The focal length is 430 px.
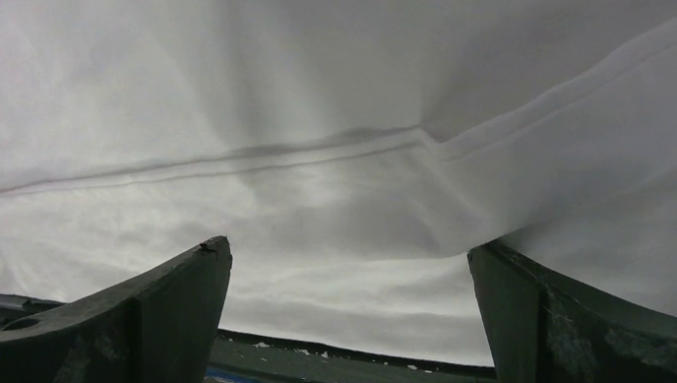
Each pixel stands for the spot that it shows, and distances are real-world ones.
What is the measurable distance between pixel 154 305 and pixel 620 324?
0.296 ft

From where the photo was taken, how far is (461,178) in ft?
0.441

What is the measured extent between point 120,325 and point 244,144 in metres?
0.092

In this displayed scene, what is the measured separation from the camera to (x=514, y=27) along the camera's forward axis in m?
0.099

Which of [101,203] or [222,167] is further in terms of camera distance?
[101,203]

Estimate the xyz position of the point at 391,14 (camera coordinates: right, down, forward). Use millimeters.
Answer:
(14, -45, 108)

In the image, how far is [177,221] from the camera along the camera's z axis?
0.216m

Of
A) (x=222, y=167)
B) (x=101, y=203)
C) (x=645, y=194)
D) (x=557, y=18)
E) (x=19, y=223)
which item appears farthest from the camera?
(x=19, y=223)

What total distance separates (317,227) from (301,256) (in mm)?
25

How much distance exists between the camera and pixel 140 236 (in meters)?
0.242

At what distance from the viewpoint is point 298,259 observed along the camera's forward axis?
20.0 cm

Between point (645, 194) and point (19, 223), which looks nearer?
point (645, 194)

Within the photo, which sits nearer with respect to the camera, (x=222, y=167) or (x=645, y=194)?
(x=645, y=194)

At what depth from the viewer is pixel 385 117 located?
13.0 centimetres

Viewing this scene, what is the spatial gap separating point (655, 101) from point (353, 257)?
4.75 inches

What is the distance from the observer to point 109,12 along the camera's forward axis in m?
0.143

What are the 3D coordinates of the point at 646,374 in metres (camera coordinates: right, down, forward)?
(0.044, 0.026, 0.058)

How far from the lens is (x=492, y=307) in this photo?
0.407 ft

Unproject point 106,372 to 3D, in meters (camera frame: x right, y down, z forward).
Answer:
(-0.041, 0.032, 0.076)

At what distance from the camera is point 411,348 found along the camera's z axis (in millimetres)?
210

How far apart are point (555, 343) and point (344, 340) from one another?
0.537ft

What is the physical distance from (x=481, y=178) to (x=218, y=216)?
0.401 ft

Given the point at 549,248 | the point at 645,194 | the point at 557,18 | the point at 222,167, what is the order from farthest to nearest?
the point at 222,167 → the point at 549,248 → the point at 645,194 → the point at 557,18
